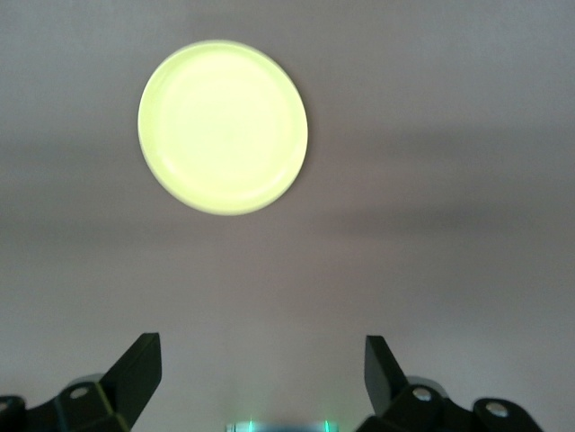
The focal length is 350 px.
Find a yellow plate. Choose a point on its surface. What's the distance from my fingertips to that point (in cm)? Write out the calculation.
Where the fingertips would meet: at (266, 344), depth ≈ 16.4 cm
Yellow plate: at (222, 123), depth ≈ 38.8 cm
Ahead = object depth − fingertip depth = 38.8 − 16.4 = 22.4 cm
Right of the fingertips ≈ -6.5 cm
Down from the fingertips ≈ -16.4 cm
Straight-line distance = √(ahead² + right² + down²) = √(22.4² + (-6.5)² + (-16.4)²) = 28.5 cm
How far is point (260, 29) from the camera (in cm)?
35.4
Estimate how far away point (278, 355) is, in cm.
53.0
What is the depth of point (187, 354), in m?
0.529
